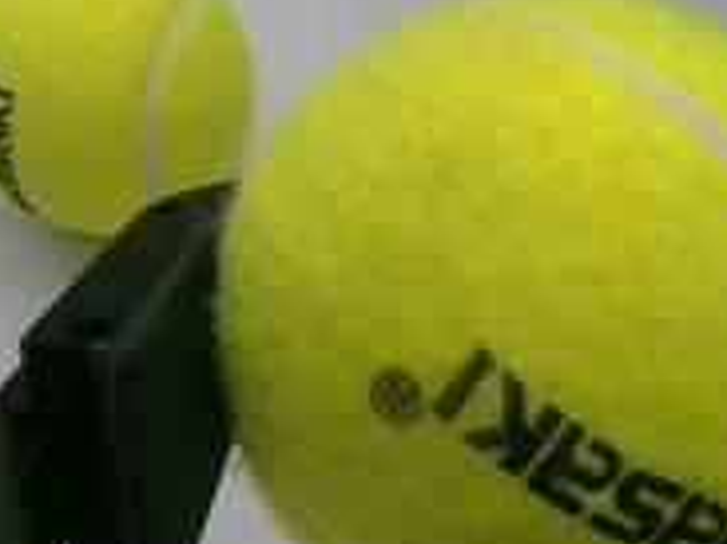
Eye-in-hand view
Depth reading at the ball located at (x=554, y=319)? No need to be exact. Reply in plain English.

That's 5 centimetres.

Depth reading at pixel (x=168, y=61)? No need to be exact. Reply in plain English.

That's 18 centimetres.

Depth reading at pixel (x=597, y=303)? No need to be exact. Reply in plain English.

That's 5 centimetres.

